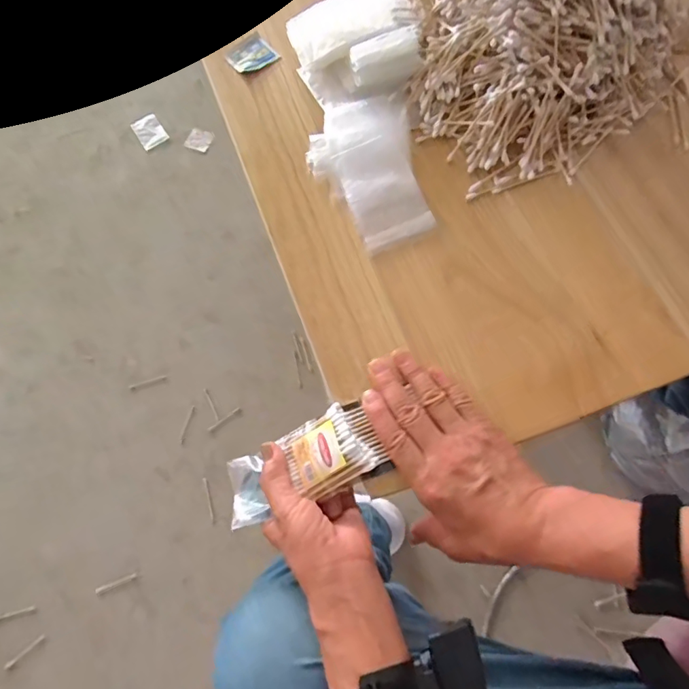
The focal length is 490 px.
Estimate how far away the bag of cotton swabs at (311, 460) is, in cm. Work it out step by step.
Edges: (230, 525), (389, 457)
Actual span ≈ 14.2 cm
Span in pixels = √((389 - 230)² + (525 - 457)²) = 173 px
Distance = focal length × actual span / span in pixels = 490 × 14.2 / 173 = 40.2 cm
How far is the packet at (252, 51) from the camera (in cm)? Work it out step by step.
Edges: (233, 69), (268, 43)
Actual span ≈ 5.0 cm
Span in pixels = √((268 - 233)² + (69 - 43)²) = 44 px
Distance = focal length × actual span / span in pixels = 490 × 5.0 / 44 = 55.7 cm
